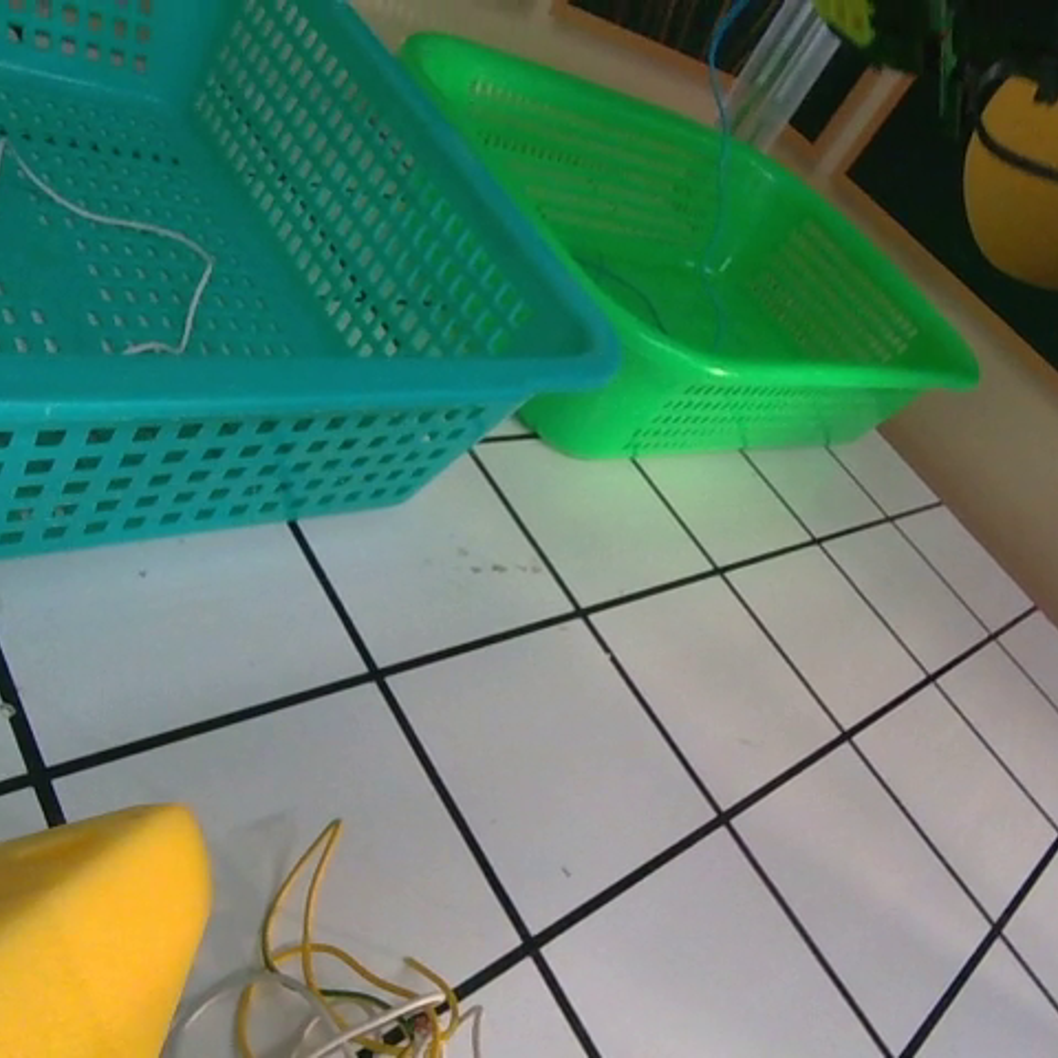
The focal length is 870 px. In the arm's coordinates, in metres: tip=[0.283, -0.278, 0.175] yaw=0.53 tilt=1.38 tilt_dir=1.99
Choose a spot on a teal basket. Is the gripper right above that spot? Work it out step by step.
Teal basket: pixel (389, 309)
Spot straight below the gripper: below the picture
Offset right in the picture: about -0.050 m
Offset up in the picture: about 0.289 m
Picture right, in the arm's axes = (cos(yaw), sin(yaw)) = (cos(0.53), sin(0.53)) = (0.863, 0.506)
Picture up, in the arm's axes = (-sin(yaw), cos(yaw)) = (-0.506, 0.863)
Move = offset right * picture right + offset up * picture up = -0.050 * (0.863, 0.506) + 0.289 * (-0.506, 0.863) = (-0.189, 0.224) m
Goal = tip + move = (0.283, -0.278) + (-0.189, 0.224) = (0.094, -0.054) m
Length of the move = sqrt((-0.189)^2 + 0.224^2) = 0.293 m
Lined up (within 0.02 m)? 0.293 >= 0.02, so no
